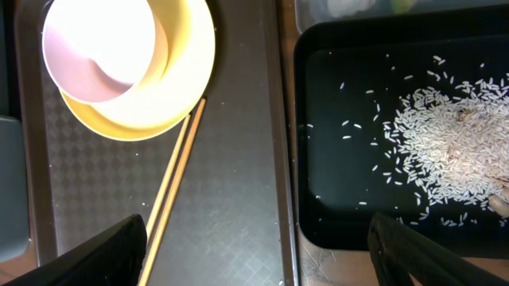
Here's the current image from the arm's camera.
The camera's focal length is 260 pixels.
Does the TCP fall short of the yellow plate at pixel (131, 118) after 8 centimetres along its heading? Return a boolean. true
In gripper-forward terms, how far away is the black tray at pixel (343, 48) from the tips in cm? 18.3
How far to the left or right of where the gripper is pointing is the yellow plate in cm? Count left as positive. +13.4
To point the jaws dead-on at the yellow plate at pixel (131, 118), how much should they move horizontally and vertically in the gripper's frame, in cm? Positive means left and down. +13.4, +2.3
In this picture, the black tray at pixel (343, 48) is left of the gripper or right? right
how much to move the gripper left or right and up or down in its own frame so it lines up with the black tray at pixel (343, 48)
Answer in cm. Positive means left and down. -8.4, -5.1
